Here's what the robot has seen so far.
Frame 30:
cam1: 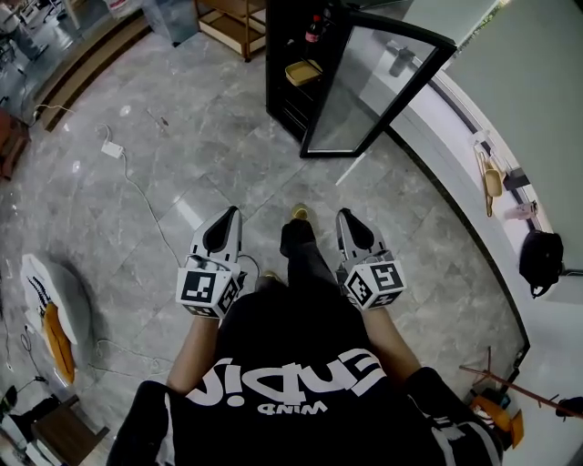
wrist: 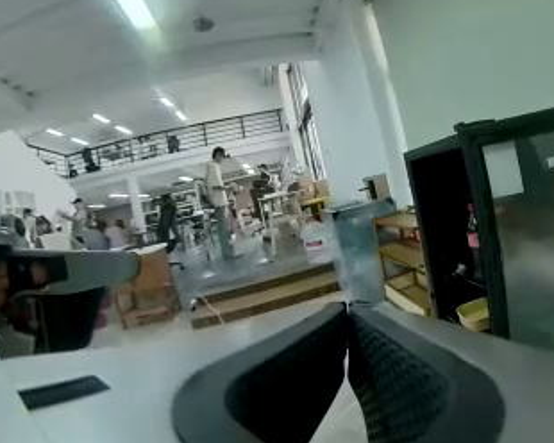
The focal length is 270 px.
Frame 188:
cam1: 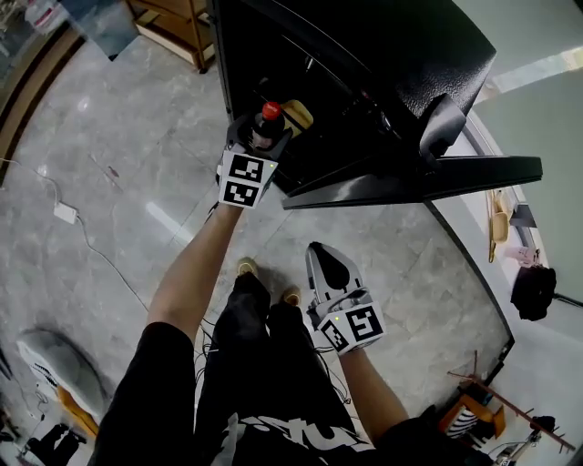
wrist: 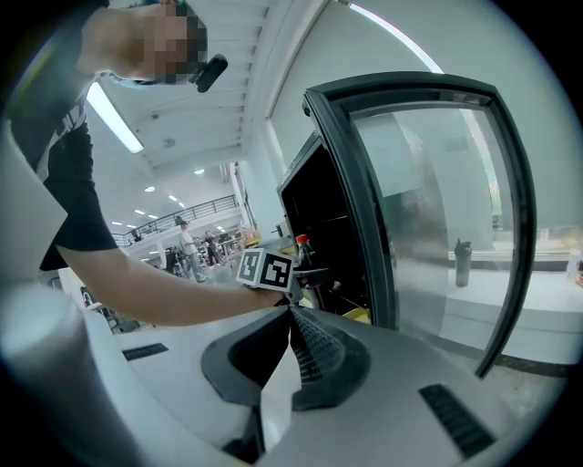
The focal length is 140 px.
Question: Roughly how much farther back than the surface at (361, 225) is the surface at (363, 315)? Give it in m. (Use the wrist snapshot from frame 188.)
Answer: ~0.33 metres

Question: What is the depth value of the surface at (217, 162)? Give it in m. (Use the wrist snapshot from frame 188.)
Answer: ~2.48 metres

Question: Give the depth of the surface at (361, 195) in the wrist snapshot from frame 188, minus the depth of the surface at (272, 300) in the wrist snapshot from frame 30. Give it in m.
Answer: -2.50 metres

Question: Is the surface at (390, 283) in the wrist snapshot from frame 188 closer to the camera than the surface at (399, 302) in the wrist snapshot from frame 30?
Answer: Yes

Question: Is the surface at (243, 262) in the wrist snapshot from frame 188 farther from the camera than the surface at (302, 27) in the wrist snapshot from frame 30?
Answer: No

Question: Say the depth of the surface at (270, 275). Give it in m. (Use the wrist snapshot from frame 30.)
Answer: ~3.03 metres

